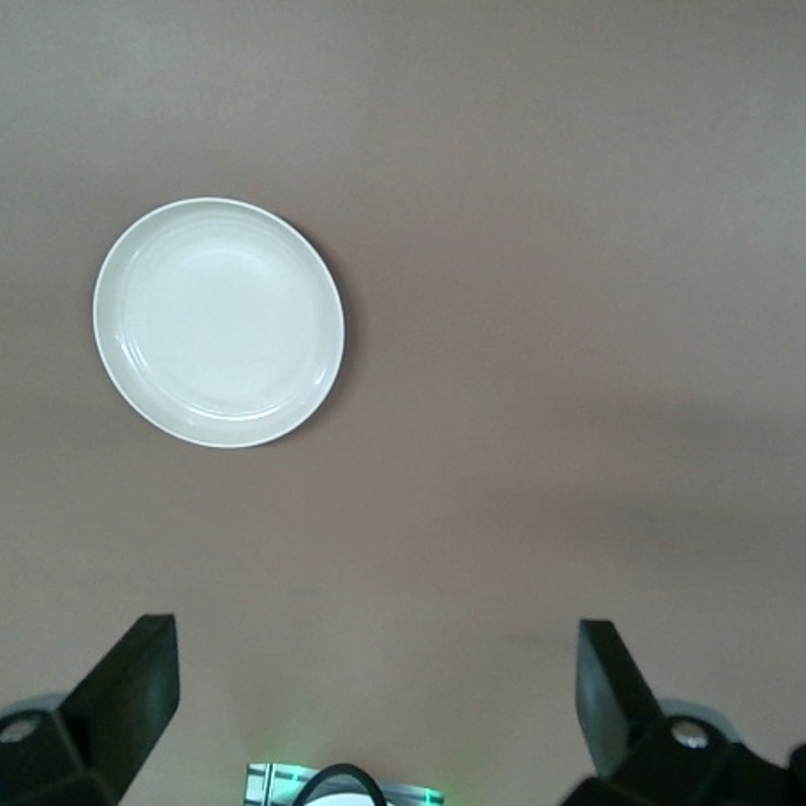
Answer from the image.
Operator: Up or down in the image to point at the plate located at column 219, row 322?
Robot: Up.
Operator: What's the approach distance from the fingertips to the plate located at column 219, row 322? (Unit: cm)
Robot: 40.0cm.
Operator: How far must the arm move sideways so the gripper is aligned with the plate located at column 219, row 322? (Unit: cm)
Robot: 15.6cm to the left.
